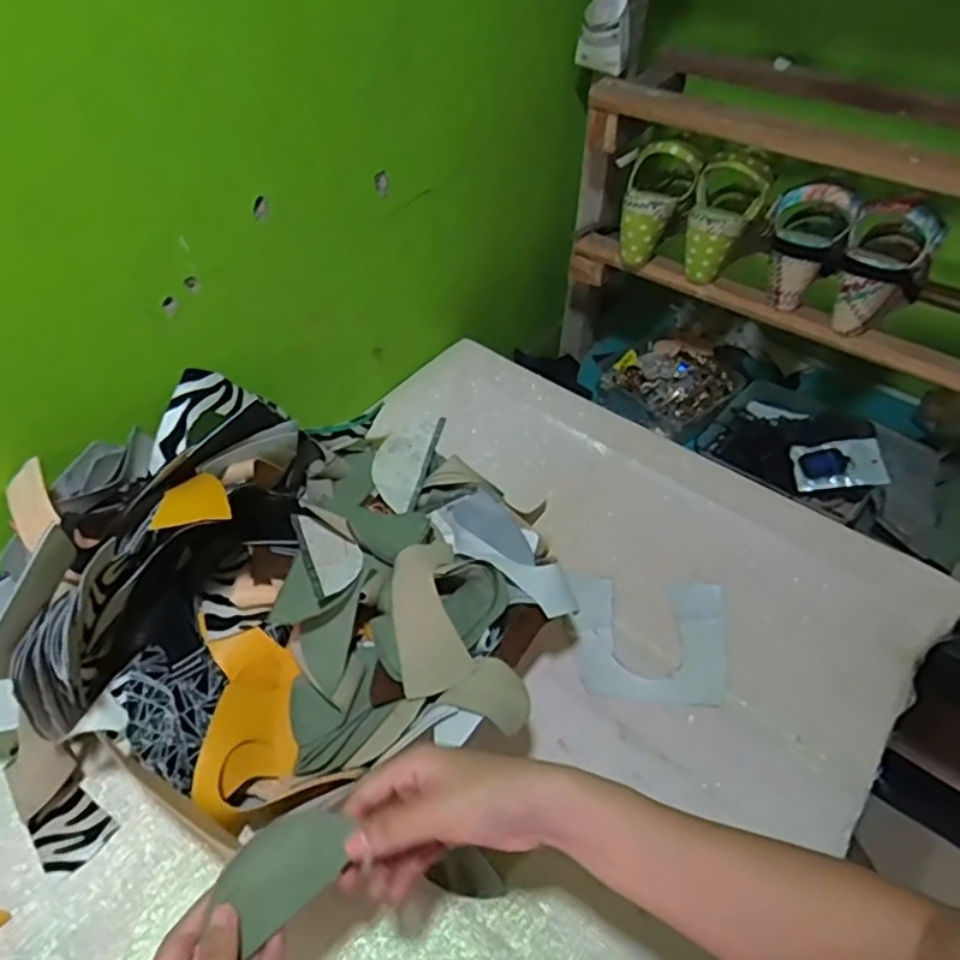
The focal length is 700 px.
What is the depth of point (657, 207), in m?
0.822
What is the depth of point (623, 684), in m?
0.649
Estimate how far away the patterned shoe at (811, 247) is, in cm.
78.0
